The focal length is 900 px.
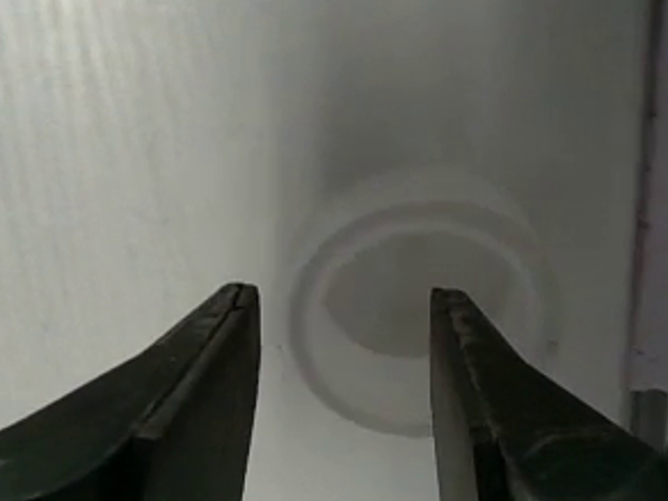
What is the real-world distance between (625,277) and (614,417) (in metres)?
0.04

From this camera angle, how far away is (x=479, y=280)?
6.86 inches

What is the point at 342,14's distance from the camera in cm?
15.8

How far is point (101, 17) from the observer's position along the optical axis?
0.518 feet

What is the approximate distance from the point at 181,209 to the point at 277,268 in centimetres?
2.2

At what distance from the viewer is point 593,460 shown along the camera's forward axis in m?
0.08

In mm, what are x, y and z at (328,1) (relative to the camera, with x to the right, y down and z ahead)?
(-1, -44, 157)

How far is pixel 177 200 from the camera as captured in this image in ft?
0.57

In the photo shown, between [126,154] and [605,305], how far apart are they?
0.10 metres

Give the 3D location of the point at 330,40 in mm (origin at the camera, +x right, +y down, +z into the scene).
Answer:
(0, -38, 160)

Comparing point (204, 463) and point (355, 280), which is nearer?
point (204, 463)

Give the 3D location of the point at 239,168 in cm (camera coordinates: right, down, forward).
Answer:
(-1.8, -1.6, 17.1)

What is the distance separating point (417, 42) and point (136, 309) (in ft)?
0.26

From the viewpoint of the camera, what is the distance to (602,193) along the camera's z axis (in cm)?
17.3

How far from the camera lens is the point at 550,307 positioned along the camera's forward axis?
0.18 metres

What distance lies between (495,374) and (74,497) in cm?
5.0

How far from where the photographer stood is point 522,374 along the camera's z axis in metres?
0.10

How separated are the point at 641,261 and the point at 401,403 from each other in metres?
0.06

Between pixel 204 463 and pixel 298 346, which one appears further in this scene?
pixel 298 346

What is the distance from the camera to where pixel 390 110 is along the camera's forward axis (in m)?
0.17
